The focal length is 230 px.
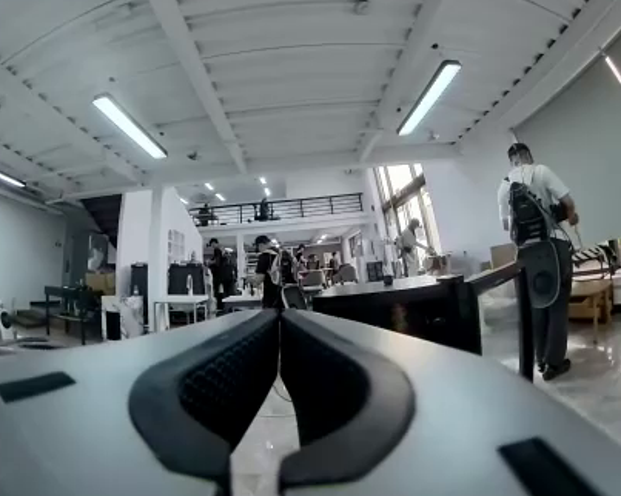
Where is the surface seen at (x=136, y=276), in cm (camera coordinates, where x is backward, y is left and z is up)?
(-352.7, 304.7, -62.0)

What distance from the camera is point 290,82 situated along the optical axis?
2.031 meters

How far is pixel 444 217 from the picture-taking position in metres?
4.546

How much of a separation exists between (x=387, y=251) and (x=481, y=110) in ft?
10.078

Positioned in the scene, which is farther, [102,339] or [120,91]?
[102,339]

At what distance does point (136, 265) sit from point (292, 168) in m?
3.288

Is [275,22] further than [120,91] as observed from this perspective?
No

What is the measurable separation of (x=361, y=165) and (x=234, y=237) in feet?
8.899

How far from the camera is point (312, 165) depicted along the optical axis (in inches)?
145.26

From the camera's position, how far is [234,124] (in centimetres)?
258.4

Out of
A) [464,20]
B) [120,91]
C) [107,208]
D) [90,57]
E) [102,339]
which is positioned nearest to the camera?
[90,57]

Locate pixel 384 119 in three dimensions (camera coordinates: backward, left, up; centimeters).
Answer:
(-268.8, -100.2, 162.2)

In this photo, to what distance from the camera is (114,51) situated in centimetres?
114.1

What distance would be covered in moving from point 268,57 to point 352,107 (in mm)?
1294

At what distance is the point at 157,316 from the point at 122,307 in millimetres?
590

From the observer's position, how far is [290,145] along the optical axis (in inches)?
132.84

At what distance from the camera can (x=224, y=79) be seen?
1.815m

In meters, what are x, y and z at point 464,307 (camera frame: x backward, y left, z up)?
(-0.540, -0.380, -0.156)

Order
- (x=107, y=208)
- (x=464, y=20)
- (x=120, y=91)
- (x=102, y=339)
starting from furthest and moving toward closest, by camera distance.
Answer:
(x=107, y=208) > (x=102, y=339) > (x=120, y=91) > (x=464, y=20)

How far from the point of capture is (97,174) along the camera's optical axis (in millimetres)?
3235

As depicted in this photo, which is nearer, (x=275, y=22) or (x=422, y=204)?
(x=275, y=22)

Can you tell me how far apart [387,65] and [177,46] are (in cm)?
200.7

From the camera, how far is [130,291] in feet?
11.692
